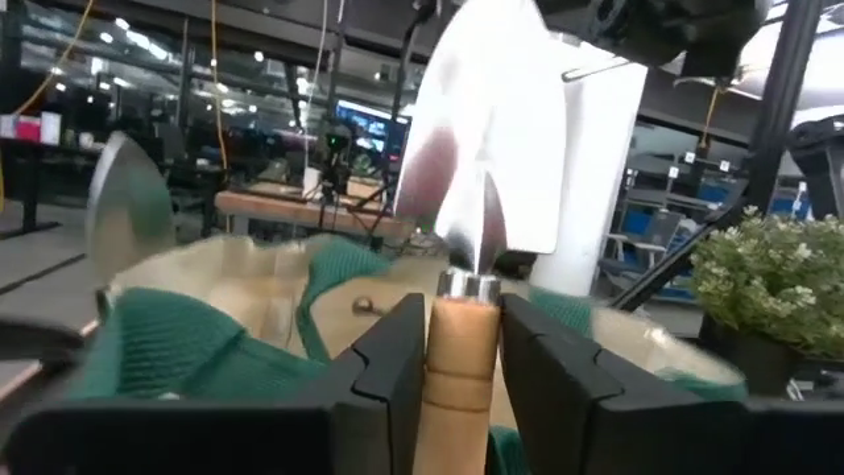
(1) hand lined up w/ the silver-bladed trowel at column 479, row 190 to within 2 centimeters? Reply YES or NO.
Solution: NO
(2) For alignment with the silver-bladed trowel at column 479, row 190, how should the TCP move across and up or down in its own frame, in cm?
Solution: The gripper should go 0.3 centimeters right and 3.1 centimeters up.
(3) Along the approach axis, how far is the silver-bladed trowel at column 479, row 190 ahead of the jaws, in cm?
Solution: 0.5 centimeters along the approach axis.
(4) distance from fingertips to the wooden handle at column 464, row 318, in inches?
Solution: Distance is 0.5 inches.
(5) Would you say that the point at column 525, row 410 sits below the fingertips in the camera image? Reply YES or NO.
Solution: YES.
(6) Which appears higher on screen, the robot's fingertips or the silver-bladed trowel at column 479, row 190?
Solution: In the shot, the silver-bladed trowel at column 479, row 190 appears higher than the robot's fingertips.
